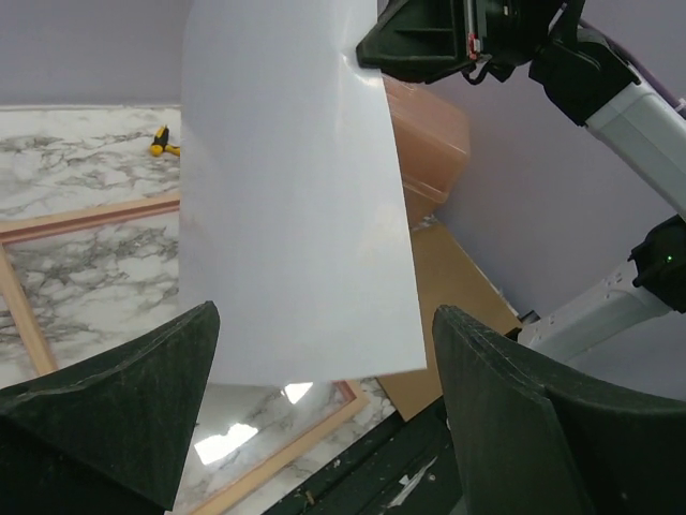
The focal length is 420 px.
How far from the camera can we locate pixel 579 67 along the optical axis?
13.93 inches

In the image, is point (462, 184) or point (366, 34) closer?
point (366, 34)

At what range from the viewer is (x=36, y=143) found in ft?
2.10

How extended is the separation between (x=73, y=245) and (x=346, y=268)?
46.4 centimetres

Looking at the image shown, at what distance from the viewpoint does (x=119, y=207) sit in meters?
0.63

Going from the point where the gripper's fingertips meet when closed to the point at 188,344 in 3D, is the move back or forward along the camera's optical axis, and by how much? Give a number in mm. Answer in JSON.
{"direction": "back", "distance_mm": 31}

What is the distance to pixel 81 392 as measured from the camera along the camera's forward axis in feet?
0.24

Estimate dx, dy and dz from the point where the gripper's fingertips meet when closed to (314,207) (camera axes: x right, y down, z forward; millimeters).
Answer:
(-16, -58, 149)

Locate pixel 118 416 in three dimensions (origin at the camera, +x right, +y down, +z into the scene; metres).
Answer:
(-0.044, 0.030, 0.081)

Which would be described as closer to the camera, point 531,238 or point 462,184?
point 531,238

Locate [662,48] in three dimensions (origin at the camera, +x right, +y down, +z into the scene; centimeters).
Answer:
(45.5, -30.7, 59.7)

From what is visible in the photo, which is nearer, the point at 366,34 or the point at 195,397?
the point at 195,397

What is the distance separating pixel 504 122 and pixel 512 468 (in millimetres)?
884

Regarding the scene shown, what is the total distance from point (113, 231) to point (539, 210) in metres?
0.78

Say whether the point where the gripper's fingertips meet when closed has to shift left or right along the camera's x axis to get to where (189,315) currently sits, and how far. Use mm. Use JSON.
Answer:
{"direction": "left", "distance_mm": 41}

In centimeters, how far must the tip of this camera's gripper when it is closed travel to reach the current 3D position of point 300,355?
15.8

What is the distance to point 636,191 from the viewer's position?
725 millimetres

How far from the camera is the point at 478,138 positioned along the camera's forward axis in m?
0.90

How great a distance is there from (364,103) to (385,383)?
0.46m

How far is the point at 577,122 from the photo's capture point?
1.279 feet

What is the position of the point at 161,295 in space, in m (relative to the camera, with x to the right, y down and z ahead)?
(-0.255, 0.045, 0.577)

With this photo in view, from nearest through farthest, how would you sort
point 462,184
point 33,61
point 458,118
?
1. point 33,61
2. point 458,118
3. point 462,184

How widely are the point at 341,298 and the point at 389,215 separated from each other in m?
0.07

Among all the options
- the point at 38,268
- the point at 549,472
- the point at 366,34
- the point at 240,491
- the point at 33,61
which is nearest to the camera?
the point at 549,472

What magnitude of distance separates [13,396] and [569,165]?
2.916 ft

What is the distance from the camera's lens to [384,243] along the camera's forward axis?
0.29 m

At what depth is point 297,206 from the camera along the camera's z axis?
11.91 inches
